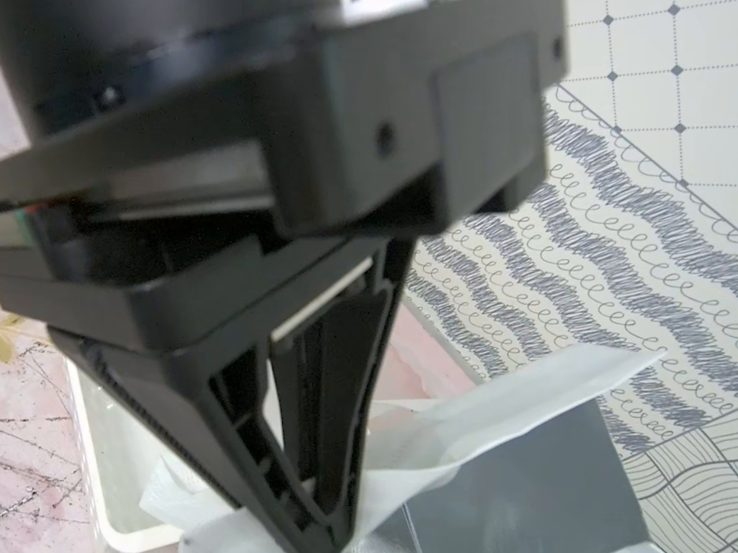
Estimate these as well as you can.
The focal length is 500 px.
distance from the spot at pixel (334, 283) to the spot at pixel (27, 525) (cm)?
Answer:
33.9 centimeters.
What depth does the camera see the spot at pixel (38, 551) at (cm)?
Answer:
27.9 centimeters.
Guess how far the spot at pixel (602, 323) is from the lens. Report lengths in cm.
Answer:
58.7 centimeters.
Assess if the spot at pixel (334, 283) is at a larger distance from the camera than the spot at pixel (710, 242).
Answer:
No.
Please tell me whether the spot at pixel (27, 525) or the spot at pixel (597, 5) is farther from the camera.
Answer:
The spot at pixel (597, 5).
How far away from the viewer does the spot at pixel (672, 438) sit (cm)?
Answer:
58.4 centimeters.
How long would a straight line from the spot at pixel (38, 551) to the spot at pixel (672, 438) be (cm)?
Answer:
59.2 centimeters.
